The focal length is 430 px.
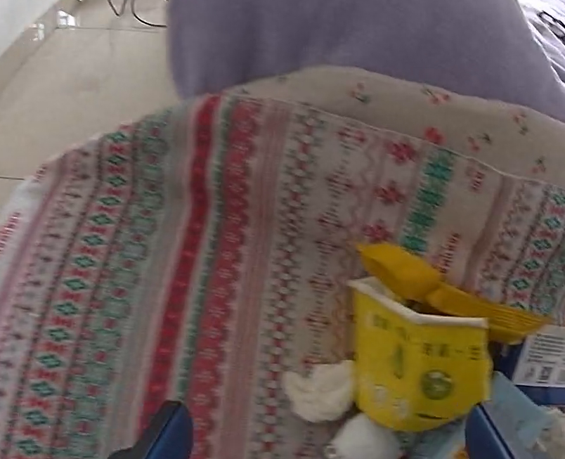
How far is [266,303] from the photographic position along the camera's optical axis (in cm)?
27.1

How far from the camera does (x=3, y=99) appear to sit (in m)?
0.769

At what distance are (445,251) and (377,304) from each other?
0.085 metres

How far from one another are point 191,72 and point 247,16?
0.055 metres

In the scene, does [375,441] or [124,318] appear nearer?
[375,441]

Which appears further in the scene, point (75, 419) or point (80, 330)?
point (80, 330)

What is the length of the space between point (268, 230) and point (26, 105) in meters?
0.764

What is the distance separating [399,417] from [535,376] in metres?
0.129

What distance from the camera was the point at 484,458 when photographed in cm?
8.5

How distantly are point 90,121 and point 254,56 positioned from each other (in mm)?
642

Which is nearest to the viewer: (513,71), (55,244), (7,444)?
(7,444)

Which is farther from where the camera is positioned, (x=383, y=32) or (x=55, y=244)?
(x=55, y=244)

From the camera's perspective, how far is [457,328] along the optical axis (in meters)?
0.169

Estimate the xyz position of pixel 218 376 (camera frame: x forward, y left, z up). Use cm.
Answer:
(23.5, 3.8, -8.2)

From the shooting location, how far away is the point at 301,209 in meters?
0.270

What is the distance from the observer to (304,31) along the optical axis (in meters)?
0.238

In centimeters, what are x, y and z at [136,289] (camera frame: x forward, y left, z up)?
(25.6, 9.1, -3.4)

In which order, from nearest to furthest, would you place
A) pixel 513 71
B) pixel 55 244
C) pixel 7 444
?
1. pixel 7 444
2. pixel 513 71
3. pixel 55 244

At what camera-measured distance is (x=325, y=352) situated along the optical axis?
0.846 ft

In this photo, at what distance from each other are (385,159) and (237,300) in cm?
12.4

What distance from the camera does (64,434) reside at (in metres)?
0.192

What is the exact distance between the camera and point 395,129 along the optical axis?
0.775 feet

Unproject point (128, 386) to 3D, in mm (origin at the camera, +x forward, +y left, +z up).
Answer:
(219, 87, -84)
